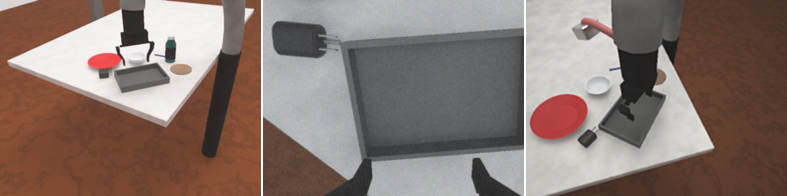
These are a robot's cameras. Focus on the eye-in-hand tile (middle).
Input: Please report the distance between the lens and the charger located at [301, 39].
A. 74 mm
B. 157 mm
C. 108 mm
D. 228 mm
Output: D. 228 mm
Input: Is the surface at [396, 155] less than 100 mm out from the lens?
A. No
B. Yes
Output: A. No
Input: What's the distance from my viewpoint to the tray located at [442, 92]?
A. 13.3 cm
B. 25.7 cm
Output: B. 25.7 cm
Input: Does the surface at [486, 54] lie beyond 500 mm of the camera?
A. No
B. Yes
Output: A. No
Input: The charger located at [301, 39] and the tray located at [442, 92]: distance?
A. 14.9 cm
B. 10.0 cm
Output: A. 14.9 cm
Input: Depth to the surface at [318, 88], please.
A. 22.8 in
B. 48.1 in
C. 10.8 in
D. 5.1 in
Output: C. 10.8 in
